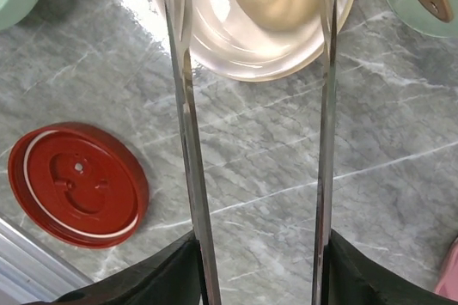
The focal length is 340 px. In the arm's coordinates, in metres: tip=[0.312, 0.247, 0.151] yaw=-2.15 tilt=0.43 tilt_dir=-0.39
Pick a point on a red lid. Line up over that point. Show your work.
Red lid: pixel (78, 183)
Where the gripper would land: (285, 142)
Gap right in the image ~ -0.185 m
Gap up in the image ~ -0.039 m
Image right, in the arm's axes = (cos(yaw), sin(yaw)) = (cos(-2.15), sin(-2.15)) = (-0.547, -0.837)
Image up, in the arm's axes = (-sin(yaw), cos(yaw)) = (0.837, -0.547)
Move = gap right * image right + gap up * image up = -0.185 * (-0.547, -0.837) + (-0.039) * (0.837, -0.547) = (0.069, 0.176) m
Target = tip + move = (0.312, 0.247) + (0.069, 0.176) = (0.381, 0.423) m
Distance to move = sqrt(0.069**2 + 0.176**2) = 0.189 m
Lined up to begin with (within 0.02 m)? 0.189 >= 0.02, so no
